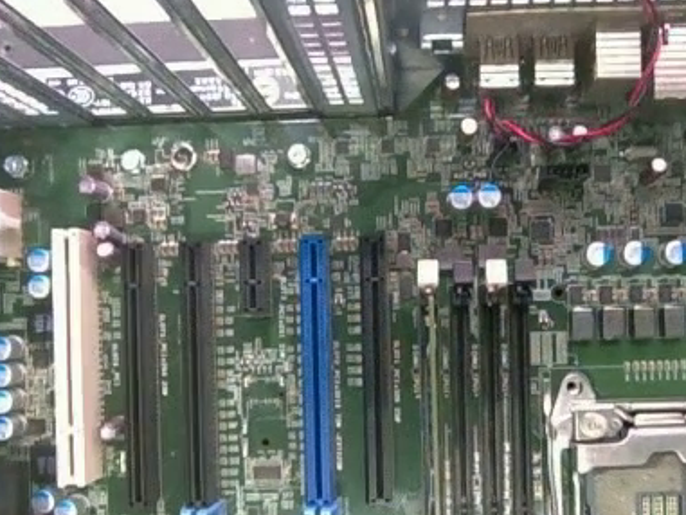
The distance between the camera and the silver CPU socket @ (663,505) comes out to 22.6 cm.
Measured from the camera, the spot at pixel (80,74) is 21.6 cm away.
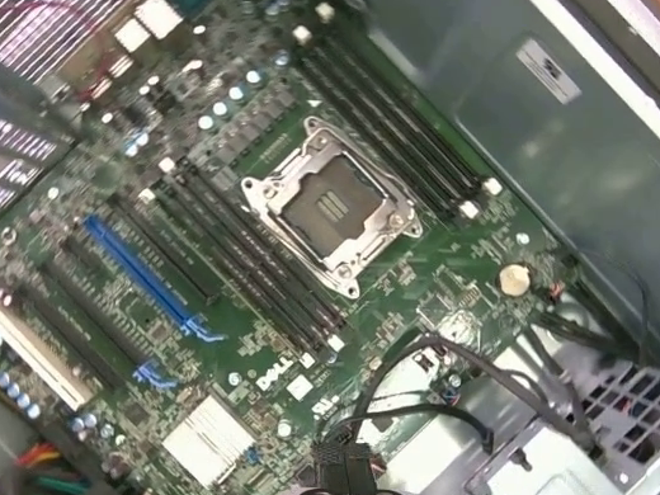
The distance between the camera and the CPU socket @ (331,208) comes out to 32.0 cm.
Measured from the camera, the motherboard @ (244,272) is 31.2 cm away.
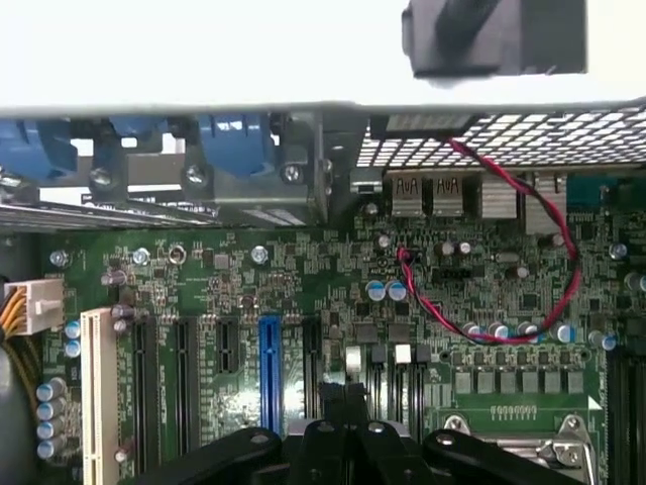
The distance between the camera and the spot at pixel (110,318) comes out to 18.8 cm.
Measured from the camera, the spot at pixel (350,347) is 17.6 cm away.
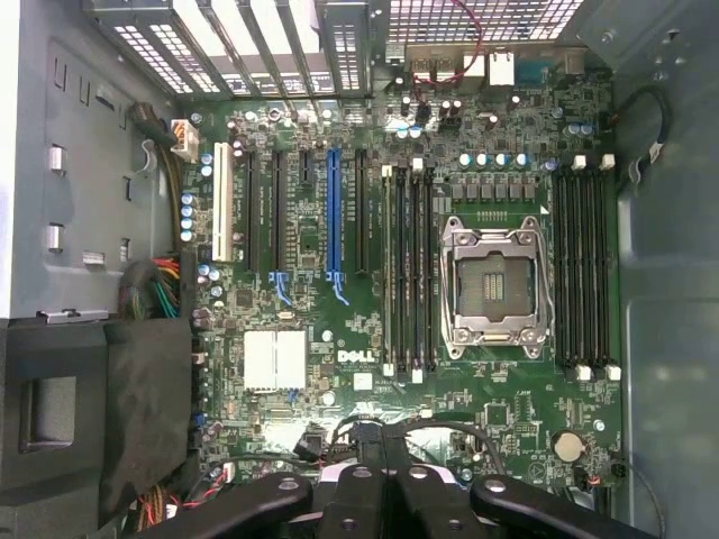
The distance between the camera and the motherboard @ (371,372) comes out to 32.2 cm.
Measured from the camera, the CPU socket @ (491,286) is 31.9 cm away.
